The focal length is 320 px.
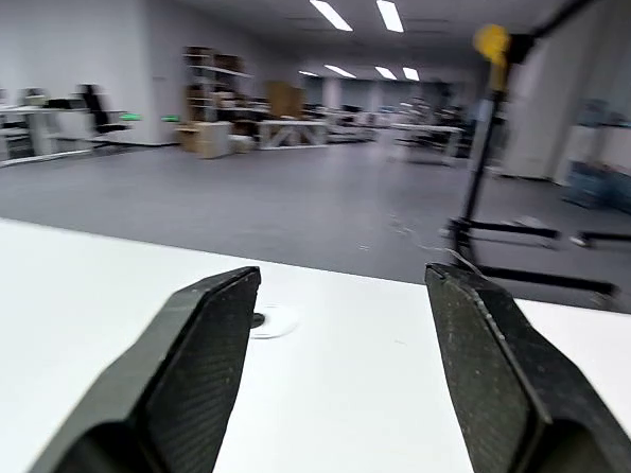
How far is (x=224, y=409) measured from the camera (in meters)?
0.076

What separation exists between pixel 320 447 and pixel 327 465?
0.013 meters

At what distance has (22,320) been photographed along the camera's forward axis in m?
0.348

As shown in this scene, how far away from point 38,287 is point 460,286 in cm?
50.3

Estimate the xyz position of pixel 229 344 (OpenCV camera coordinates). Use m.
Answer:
(-0.022, 0.027, 0.081)

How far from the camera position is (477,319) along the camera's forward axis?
0.065m

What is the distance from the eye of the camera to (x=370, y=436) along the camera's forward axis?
22.5 centimetres

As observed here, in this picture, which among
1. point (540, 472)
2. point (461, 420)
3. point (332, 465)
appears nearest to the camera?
point (540, 472)

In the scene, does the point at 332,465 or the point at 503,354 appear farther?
the point at 332,465

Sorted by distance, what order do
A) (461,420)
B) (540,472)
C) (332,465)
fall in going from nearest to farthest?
1. (540,472)
2. (461,420)
3. (332,465)

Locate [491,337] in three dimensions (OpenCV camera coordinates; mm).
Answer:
(34, 20, 60)

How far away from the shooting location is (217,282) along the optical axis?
3.19 inches

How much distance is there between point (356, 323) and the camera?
34.7 cm

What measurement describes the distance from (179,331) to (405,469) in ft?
0.702

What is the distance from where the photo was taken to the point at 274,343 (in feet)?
1.045

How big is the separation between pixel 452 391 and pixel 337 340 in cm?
25.5

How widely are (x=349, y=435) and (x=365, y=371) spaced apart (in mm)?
65

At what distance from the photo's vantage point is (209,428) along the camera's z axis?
68 mm

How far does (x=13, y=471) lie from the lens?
0.662ft

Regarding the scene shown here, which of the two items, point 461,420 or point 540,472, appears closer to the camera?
point 540,472

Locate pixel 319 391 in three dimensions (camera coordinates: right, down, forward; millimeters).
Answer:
(4, 130, 262)

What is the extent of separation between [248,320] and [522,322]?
0.070m
